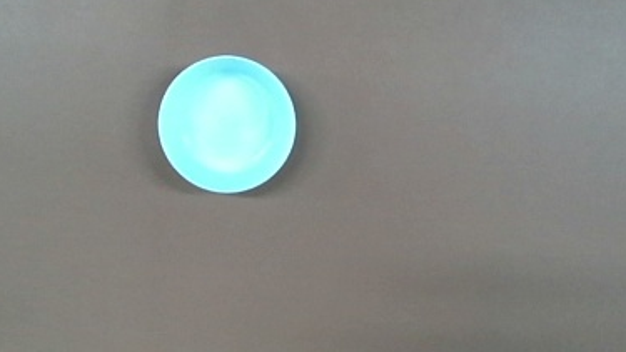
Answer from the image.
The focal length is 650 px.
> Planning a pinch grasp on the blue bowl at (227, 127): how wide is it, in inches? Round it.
5 in
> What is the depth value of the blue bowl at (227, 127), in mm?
593 mm
